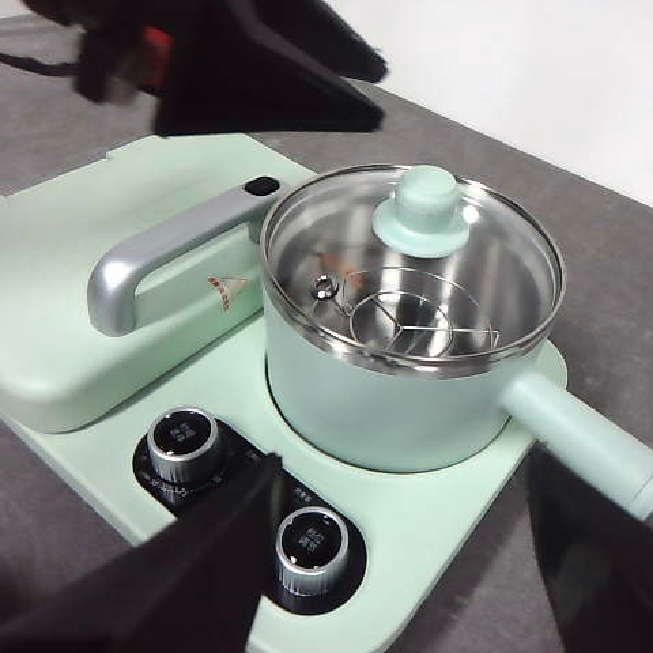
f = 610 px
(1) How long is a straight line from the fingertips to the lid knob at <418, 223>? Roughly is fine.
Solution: ~18 centimeters
